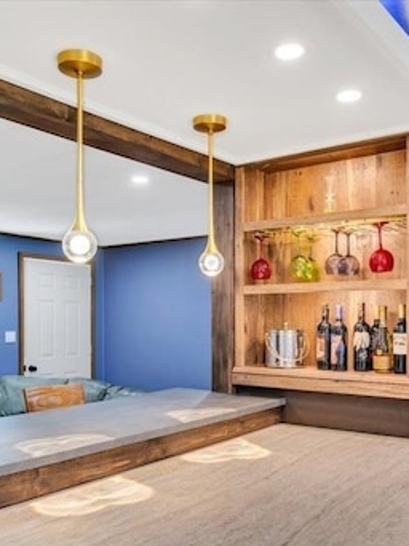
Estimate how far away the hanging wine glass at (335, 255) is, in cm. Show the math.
Opposite edges: (339, 229), (330, 275)
Actual size: about 22.1 cm
Size in the image = sqrt((339 - 330)^2 + (275 - 229)^2) = 47 px
Focal length: about 590 px
Depth = focal length * actual size / size in the image = 590 * 22.1 / 47 = 277.4 cm
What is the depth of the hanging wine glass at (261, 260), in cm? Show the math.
Opposite edges: (260, 232), (260, 282)
Actual size: about 25.3 cm
Size in the image = 282 - 232 = 50 px
Depth = focal length * actual size / size in the image = 590 * 25.3 / 50 = 298.5 cm
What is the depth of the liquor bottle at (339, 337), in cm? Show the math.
Opposite edges: (339, 304), (338, 370)
Actual size: about 31.3 cm
Size in the image = sqrt((339 - 338)^2 + (370 - 304)^2) = 66 px
Depth = focal length * actual size / size in the image = 590 * 31.3 / 66 = 279.8 cm
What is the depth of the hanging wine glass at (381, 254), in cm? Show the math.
Opposite edges: (381, 221), (381, 273)
Actual size: about 23.4 cm
Size in the image = 273 - 221 = 52 px
Depth = focal length * actual size / size in the image = 590 * 23.4 / 52 = 265.5 cm
